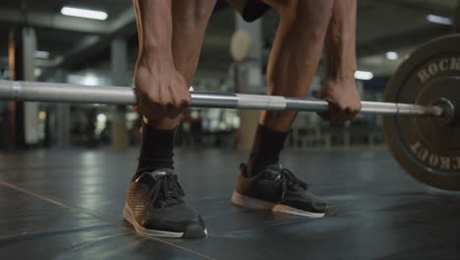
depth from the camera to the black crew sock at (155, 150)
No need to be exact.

about 1.6 meters

